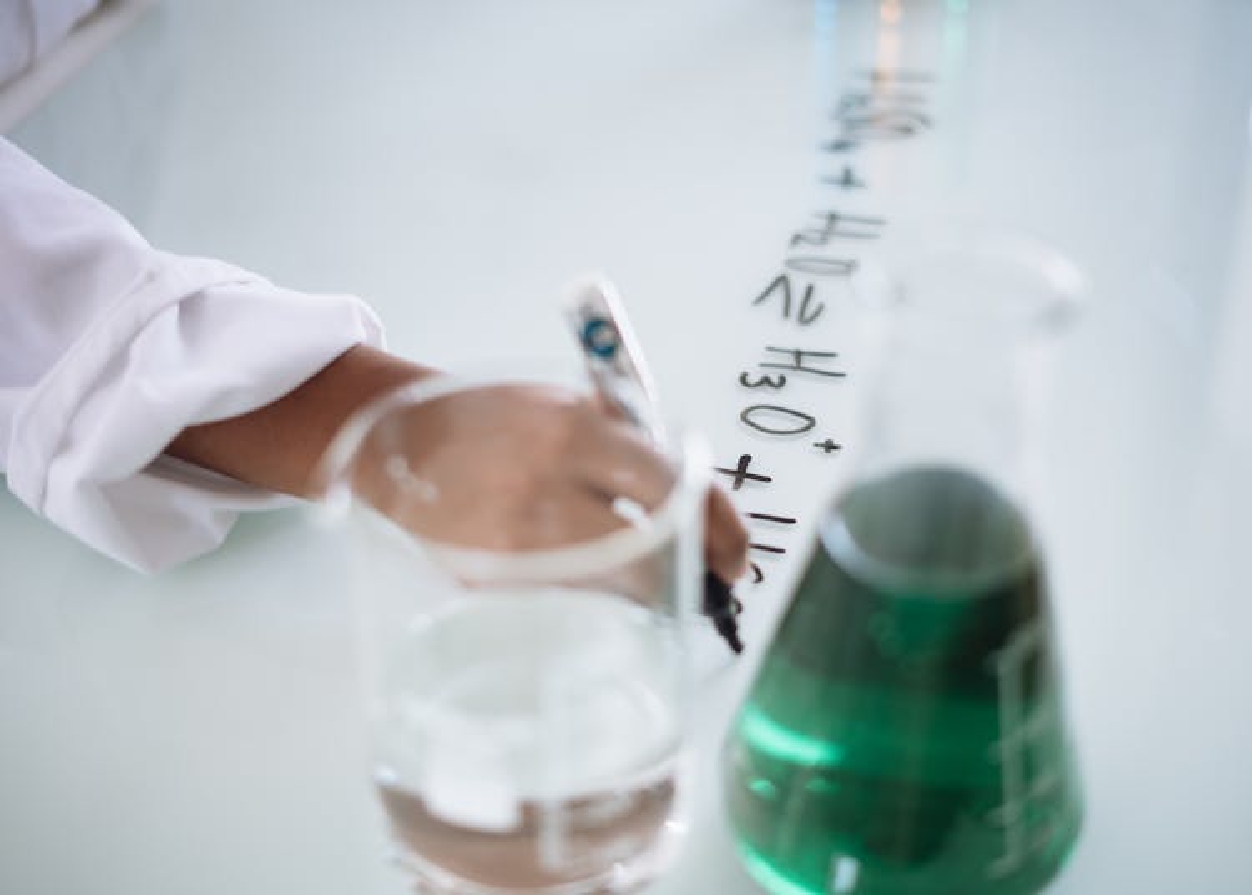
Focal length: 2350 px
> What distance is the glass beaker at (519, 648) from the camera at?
roughly 489 millimetres
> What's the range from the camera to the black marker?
roughly 531 millimetres
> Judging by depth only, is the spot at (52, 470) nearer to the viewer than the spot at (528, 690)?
no
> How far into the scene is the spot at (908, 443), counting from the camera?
roughly 492 millimetres
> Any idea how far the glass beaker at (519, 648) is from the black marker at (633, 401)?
roughly 71 millimetres
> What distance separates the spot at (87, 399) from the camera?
roughly 641 millimetres
